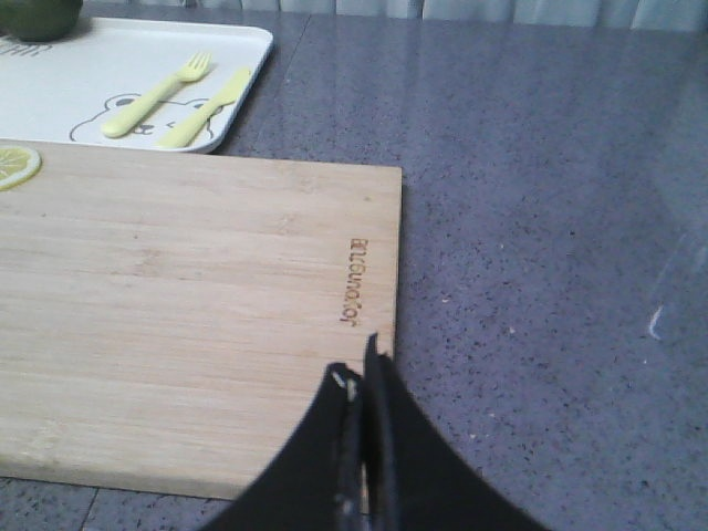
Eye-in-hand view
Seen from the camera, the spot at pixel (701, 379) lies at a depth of 28 centimetres.
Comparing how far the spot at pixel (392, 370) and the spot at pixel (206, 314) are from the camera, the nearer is the spot at pixel (392, 370).
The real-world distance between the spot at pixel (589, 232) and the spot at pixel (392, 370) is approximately 30 centimetres.
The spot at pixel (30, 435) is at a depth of 23 centimetres.
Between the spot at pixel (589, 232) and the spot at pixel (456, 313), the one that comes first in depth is the spot at pixel (456, 313).
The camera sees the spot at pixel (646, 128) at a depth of 48 centimetres.
